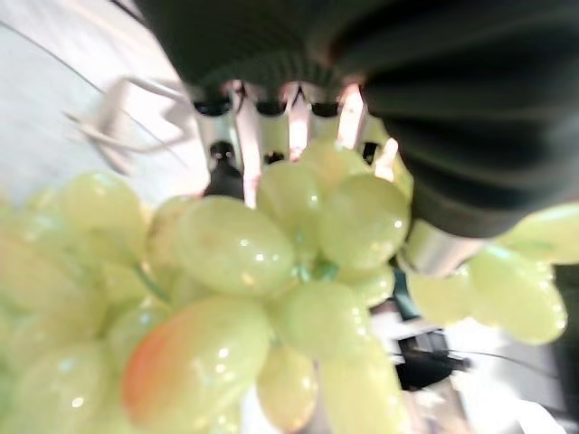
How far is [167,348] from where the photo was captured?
0.061 metres

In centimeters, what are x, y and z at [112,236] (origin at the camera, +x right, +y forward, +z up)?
(-4.8, 7.5, 0.0)

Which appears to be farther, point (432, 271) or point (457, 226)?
point (432, 271)

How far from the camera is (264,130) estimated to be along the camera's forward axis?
126 mm

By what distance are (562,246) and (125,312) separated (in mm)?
146

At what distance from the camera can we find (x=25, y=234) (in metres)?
0.061

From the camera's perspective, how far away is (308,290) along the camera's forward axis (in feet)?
0.271

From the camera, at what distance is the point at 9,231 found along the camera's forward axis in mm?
60

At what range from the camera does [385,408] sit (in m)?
0.082

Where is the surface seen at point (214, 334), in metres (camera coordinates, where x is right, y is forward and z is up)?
(-0.018, 0.063, -0.022)

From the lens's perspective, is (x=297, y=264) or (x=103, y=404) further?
(x=297, y=264)

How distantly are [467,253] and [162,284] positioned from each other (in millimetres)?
83

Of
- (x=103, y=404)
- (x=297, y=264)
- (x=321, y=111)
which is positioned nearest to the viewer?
(x=103, y=404)

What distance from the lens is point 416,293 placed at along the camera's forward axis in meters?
0.119

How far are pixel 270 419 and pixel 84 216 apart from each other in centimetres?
8.2

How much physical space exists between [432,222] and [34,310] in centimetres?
9.5

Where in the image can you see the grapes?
[227,245]

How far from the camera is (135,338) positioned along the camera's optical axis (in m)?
0.067
